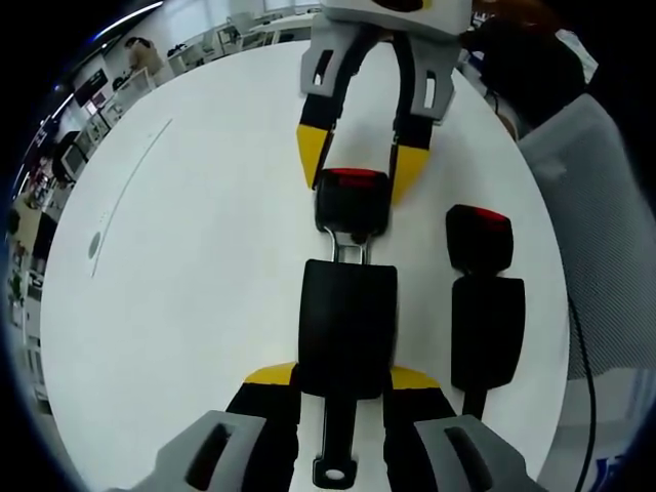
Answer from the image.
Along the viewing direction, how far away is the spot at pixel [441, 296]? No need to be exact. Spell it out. fourteen centimetres
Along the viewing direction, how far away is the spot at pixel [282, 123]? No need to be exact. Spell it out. twenty centimetres
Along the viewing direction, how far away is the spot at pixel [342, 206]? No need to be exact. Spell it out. fourteen centimetres
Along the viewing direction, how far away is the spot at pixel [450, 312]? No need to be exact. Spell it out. fourteen centimetres
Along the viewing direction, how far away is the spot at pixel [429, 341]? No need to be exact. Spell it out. thirteen centimetres
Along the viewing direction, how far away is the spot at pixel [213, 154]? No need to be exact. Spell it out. nineteen centimetres
